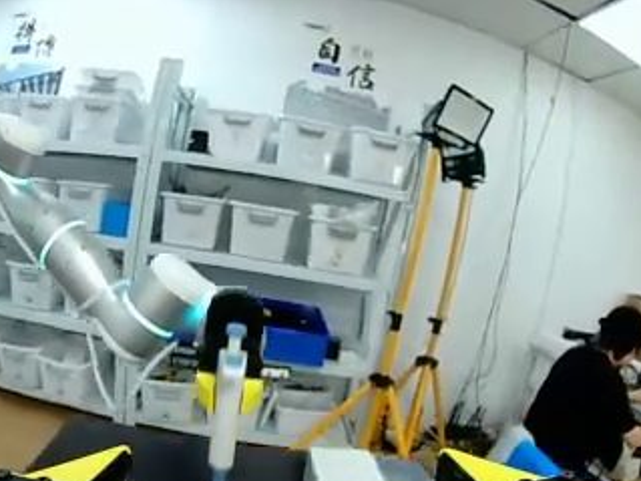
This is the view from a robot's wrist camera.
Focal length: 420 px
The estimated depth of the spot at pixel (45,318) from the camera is 1.72 metres.
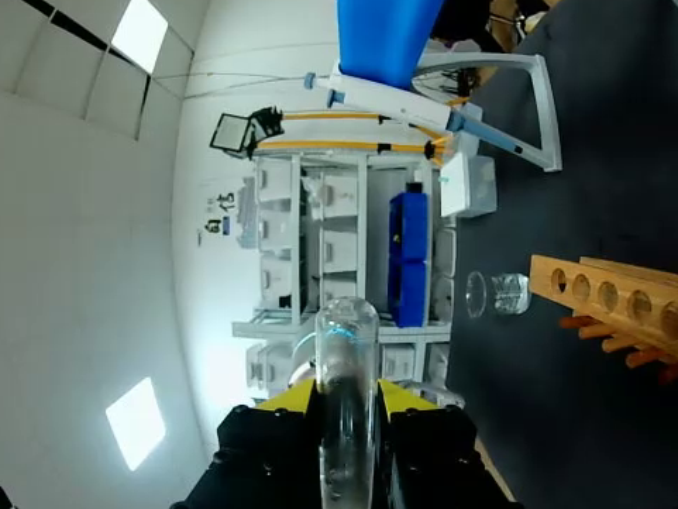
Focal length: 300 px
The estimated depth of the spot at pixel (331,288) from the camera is 1.89 metres.
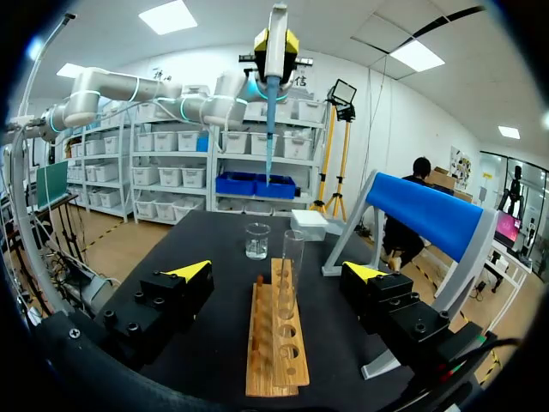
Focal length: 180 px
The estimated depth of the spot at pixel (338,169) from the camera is 2.41 metres.
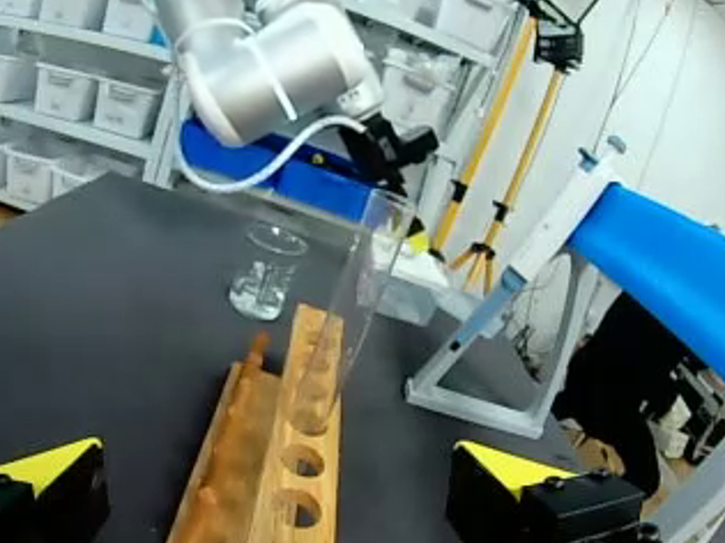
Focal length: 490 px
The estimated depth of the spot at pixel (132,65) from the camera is 2.05 metres.
